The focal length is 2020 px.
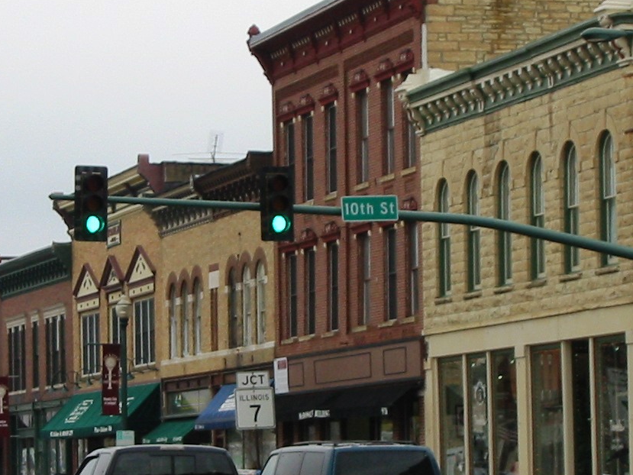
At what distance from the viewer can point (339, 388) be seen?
48528 mm

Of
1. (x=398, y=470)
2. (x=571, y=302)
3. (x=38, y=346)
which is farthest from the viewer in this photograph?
(x=38, y=346)

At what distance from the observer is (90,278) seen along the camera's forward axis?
6600 centimetres

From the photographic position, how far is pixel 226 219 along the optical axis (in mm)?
55826

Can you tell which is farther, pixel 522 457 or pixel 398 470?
pixel 522 457

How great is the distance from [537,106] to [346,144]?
9275mm

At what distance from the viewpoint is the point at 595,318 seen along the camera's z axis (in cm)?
3768

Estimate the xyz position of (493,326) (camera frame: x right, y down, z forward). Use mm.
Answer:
(3649, 1834, 41720)

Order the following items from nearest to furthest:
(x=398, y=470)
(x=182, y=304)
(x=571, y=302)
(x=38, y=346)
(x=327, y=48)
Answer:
1. (x=398, y=470)
2. (x=571, y=302)
3. (x=327, y=48)
4. (x=182, y=304)
5. (x=38, y=346)

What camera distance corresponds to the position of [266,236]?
2732cm

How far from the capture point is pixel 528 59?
3997 centimetres

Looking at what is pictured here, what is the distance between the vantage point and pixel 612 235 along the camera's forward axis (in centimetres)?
3736

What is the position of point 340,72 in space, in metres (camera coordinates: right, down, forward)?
(0.59, -4.00, 48.84)

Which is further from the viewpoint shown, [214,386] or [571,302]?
[214,386]

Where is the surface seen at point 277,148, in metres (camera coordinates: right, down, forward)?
(-1.02, -2.34, 53.05)

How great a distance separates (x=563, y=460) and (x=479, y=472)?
410cm

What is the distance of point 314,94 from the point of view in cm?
5044

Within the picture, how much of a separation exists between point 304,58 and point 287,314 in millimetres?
6736

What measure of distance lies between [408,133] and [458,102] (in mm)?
2859

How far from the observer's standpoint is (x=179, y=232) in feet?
194

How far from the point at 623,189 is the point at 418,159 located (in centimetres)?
901

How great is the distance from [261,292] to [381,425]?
26.2ft

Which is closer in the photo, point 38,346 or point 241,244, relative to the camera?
point 241,244
